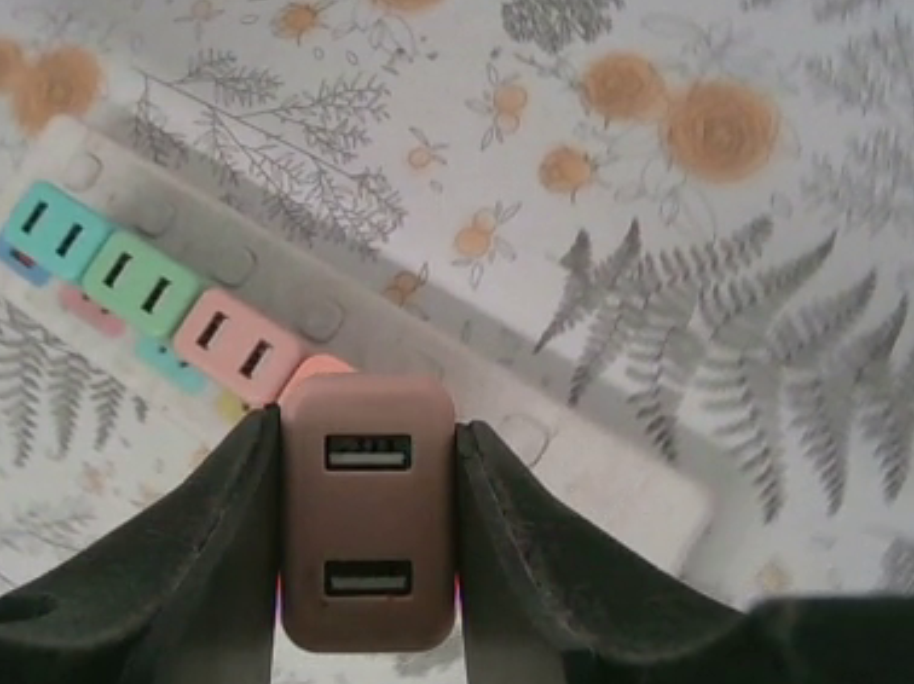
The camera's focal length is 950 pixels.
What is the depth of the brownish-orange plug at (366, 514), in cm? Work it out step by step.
Actual span ≈ 4.0 cm
Opposite edges: (366, 373), (366, 653)
Span in pixels = 653 − 373 = 280 px
Distance = focal length × actual span ÷ span in pixels = 950 × 4.0 ÷ 280 = 13.6 cm
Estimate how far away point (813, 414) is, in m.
0.31
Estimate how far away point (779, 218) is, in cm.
33.4
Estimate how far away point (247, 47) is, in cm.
41.7
